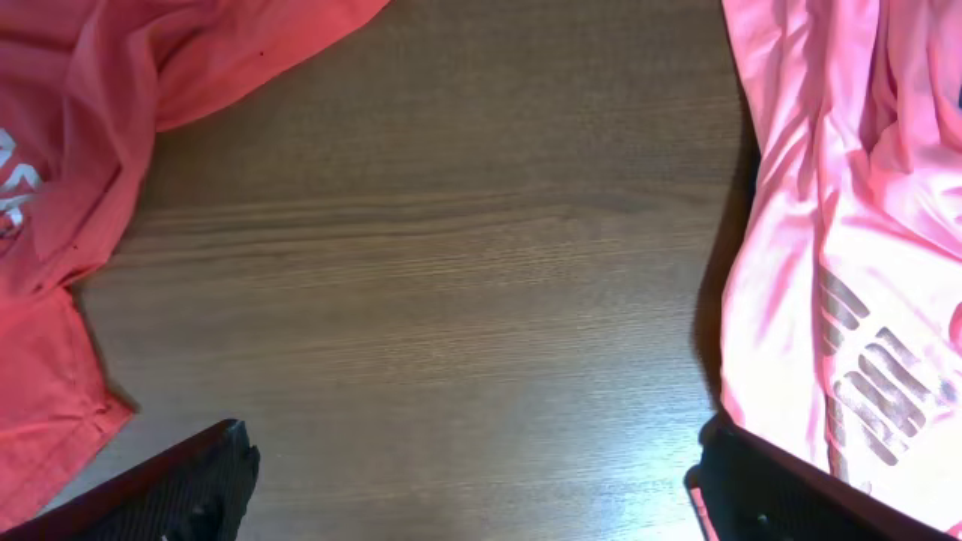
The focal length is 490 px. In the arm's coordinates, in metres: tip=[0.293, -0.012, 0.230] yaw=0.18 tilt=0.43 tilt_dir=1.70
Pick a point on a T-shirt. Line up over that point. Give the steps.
T-shirt: pixel (844, 308)
Where the gripper would land: (469, 320)
Gap right in the image ≈ 0.229 m
Gap up in the image ≈ 0.013 m
Image right, in the arm's axes = (cos(yaw), sin(yaw)) = (cos(0.18), sin(0.18)) = (0.984, 0.179)
Image up, in the arm's axes = (-sin(yaw), cos(yaw)) = (-0.179, 0.984)
Move = gap right × image right + gap up × image up = 0.229 × (0.984, 0.179) + 0.013 × (-0.179, 0.984) = (0.223, 0.054) m
Target = tip + move = (0.293, -0.012) + (0.223, 0.054) = (0.516, 0.042) m
Length of the move = √(0.223² + 0.054²) = 0.229 m
Already lined up (within 0.02 m)? 0.229 ≥ 0.02, so no
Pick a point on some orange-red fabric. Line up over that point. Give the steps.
Orange-red fabric: pixel (122, 66)
Where the gripper would land: (469, 320)
Gap right in the image ≈ -0.236 m
Gap up in the image ≈ 0.170 m
Image right, in the arm's axes = (cos(yaw), sin(yaw)) = (cos(0.18), sin(0.18)) = (0.984, 0.179)
Image up, in the arm's axes = (-sin(yaw), cos(yaw)) = (-0.179, 0.984)
Move = gap right × image right + gap up × image up = -0.236 × (0.984, 0.179) + 0.170 × (-0.179, 0.984) = (-0.263, 0.125) m
Target = tip + move = (0.293, -0.012) + (-0.263, 0.125) = (0.030, 0.113) m
Length of the move = √((-0.263)² + 0.125²) = 0.291 m
Already lined up (within 0.02 m)? 0.291 ≥ 0.02, so no
